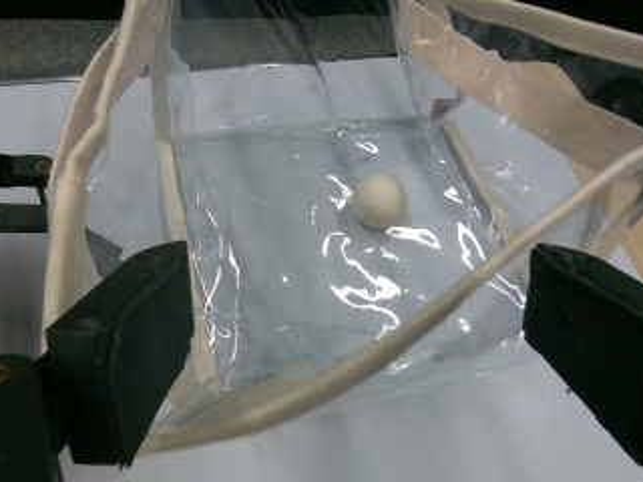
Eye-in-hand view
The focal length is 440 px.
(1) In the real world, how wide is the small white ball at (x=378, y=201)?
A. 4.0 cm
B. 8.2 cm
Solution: A. 4.0 cm
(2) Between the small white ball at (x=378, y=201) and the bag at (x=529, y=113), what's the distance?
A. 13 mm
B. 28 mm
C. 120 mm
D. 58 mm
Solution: C. 120 mm
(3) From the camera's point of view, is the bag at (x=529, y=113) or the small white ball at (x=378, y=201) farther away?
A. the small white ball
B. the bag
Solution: A. the small white ball
